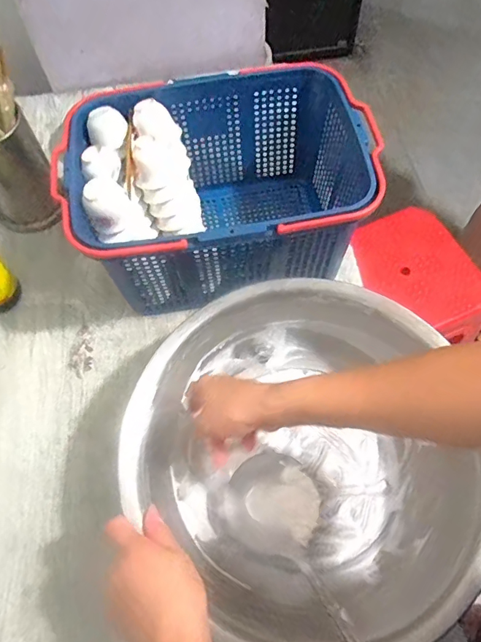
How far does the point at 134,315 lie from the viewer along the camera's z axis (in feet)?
2.117

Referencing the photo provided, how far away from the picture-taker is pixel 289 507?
512 mm

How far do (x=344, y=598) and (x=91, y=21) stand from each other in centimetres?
90.3

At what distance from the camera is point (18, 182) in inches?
25.51

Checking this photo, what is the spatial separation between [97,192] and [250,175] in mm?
278

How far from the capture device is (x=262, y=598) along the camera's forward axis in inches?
18.36

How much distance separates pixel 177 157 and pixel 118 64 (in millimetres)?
354

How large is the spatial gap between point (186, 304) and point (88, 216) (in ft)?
0.551

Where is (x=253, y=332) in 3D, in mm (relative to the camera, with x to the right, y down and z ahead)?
(15, 15, 571)

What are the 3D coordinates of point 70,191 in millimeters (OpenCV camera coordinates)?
(-190, -145, 521)

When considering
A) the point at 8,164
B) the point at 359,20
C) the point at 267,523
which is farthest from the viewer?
the point at 359,20

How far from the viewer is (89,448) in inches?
22.36

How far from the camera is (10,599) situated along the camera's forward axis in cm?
49.8

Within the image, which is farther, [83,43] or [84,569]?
[83,43]

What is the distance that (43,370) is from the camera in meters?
0.612

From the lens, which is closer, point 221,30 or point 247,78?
point 247,78

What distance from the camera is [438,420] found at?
0.337 meters

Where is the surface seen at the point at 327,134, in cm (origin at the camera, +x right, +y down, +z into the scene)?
(11.9, -25.7, 64.1)

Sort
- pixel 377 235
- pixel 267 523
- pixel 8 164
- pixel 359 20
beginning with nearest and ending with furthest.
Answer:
pixel 267 523 < pixel 8 164 < pixel 377 235 < pixel 359 20

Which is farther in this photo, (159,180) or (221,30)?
(221,30)

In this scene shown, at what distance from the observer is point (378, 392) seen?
0.352 meters

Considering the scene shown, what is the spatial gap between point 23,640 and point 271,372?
0.390 metres

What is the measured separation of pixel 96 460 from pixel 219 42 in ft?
2.413
